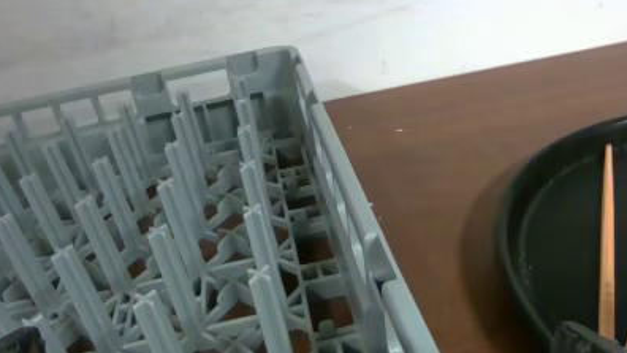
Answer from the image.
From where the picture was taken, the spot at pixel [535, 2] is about 59.8 centimeters away.
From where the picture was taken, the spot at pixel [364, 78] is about 62.1 centimeters away.
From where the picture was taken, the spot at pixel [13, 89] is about 57.7 centimeters away.
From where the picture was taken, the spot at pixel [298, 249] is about 38.7 centimeters away.
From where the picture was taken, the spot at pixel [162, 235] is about 27.5 centimeters away.
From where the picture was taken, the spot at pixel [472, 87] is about 59.6 centimeters away.
